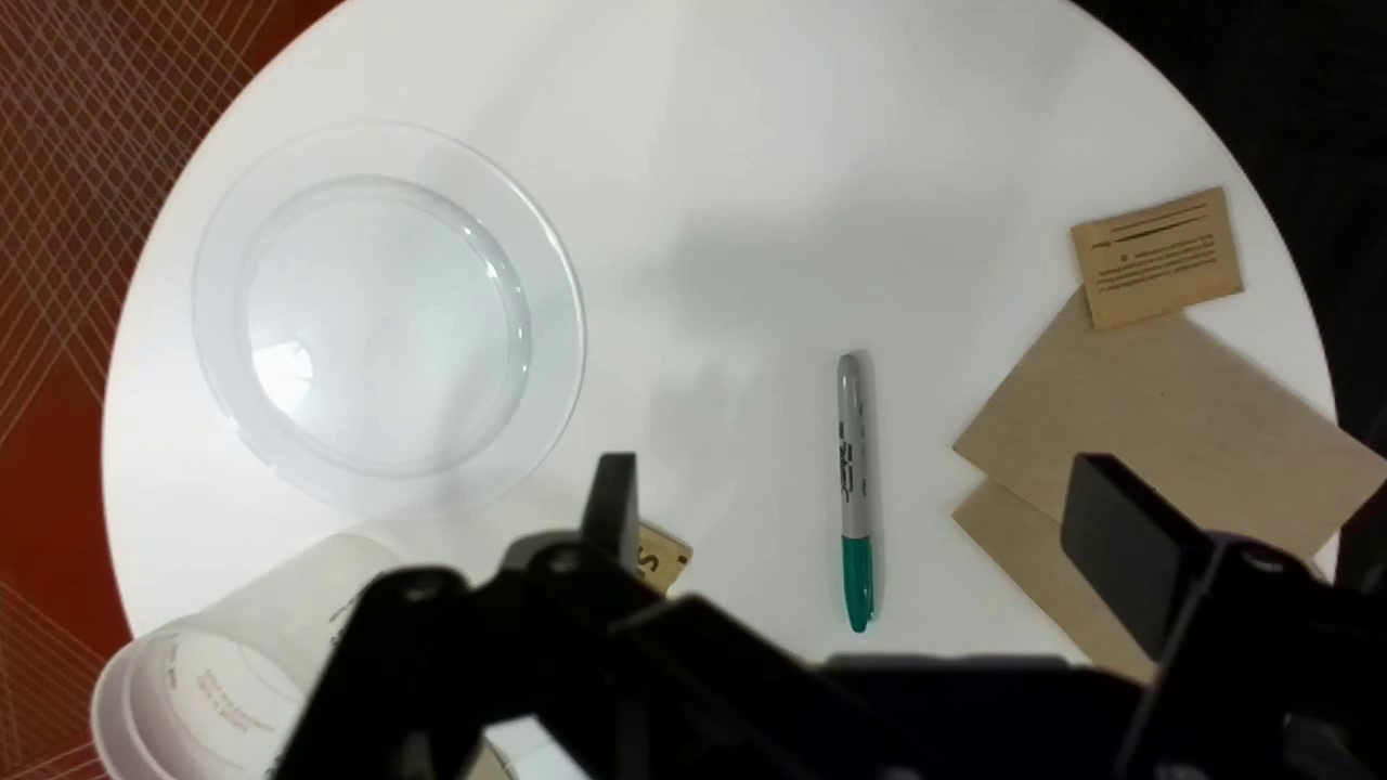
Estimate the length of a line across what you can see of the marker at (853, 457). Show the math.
Physical span ≈ 13.9 cm
Opposite edges: (849, 354), (860, 631)
Apparent span = √((860 - 849)² + (631 - 354)²) = 277 px
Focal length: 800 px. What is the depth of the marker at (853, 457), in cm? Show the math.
Depth = focal length · physical span / apparent span = 800 · 13.9 / 277 = 40.1 cm
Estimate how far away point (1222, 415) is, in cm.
36.2
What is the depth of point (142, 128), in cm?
65.2
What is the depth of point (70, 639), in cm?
78.1
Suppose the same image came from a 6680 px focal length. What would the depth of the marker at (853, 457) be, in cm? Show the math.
Depth = focal length · physical span / apparent span = 6680 · 13.9 / 277 = 335.2 cm
